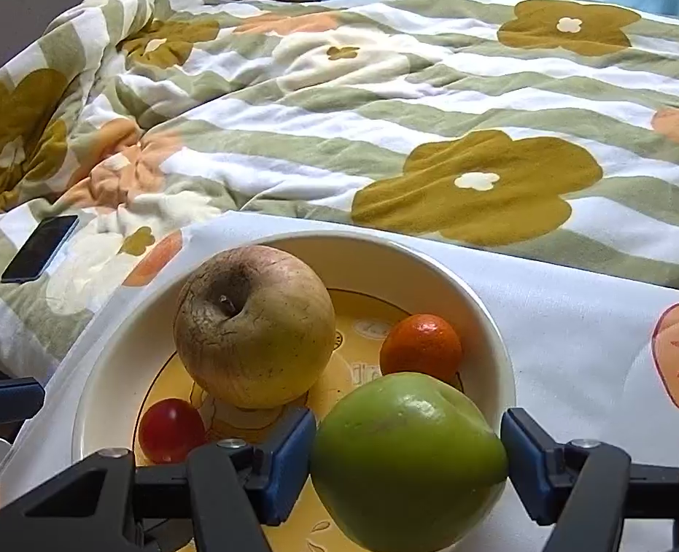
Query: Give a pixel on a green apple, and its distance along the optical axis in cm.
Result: (408,472), 11.2 cm
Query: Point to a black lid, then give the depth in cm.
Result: I can't see the black lid here.
